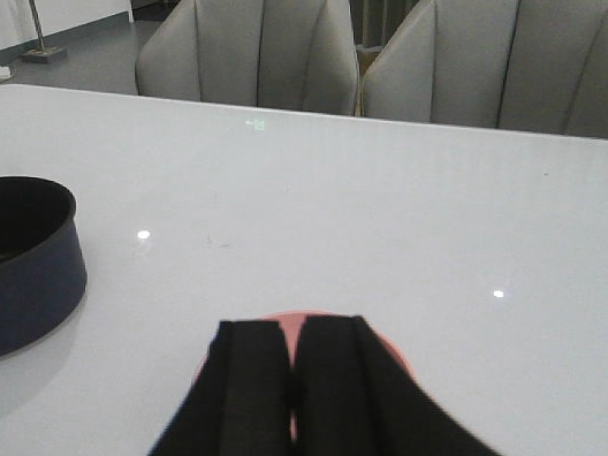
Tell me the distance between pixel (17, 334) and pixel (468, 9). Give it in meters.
Roughly 0.924 m.
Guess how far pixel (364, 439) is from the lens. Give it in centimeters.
Roughly 8.3 cm from the viewpoint.
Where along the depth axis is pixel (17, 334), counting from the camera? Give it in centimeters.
Estimated at 43.9 cm.
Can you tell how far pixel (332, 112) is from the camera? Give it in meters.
It's 1.078 m away.
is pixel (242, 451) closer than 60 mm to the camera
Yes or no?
No.
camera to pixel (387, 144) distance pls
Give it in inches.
The depth is 30.8 in.
